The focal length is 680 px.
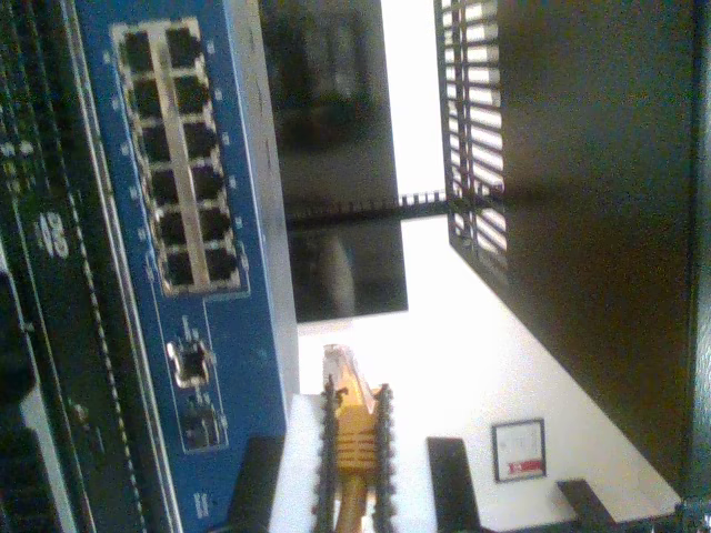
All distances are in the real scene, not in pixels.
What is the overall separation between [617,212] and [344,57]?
3.261ft

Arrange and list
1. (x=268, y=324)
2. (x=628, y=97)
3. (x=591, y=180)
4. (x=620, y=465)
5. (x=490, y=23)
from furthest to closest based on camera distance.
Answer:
(x=620, y=465) → (x=490, y=23) → (x=591, y=180) → (x=628, y=97) → (x=268, y=324)

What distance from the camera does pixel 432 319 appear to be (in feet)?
12.527

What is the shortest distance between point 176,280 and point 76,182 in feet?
0.147

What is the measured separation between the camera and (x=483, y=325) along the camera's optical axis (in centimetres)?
382.0

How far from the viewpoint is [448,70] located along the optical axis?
23.77 inches

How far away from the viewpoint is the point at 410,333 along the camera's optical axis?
3720mm

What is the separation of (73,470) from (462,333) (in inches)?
144.18

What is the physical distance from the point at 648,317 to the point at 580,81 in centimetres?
11.6

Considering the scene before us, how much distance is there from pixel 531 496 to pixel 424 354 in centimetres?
130.7

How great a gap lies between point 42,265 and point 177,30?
0.272ft

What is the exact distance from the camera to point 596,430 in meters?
4.241

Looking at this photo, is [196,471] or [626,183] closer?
[196,471]

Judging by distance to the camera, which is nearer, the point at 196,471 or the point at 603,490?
the point at 196,471

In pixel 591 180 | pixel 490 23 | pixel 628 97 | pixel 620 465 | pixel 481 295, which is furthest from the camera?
pixel 620 465

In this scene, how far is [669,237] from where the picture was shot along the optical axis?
0.856 ft

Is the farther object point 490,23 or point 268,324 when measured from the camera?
point 490,23

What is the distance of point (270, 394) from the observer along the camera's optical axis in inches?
9.53

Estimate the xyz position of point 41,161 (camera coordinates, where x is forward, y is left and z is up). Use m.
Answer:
(0.201, 0.095, 0.030)

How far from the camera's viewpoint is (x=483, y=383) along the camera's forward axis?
13.027ft

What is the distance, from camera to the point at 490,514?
433.7 centimetres

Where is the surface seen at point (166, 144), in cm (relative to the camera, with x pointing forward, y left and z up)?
(21.5, 6.3, 3.8)

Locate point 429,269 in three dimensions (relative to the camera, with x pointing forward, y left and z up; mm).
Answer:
(3687, -358, -29)
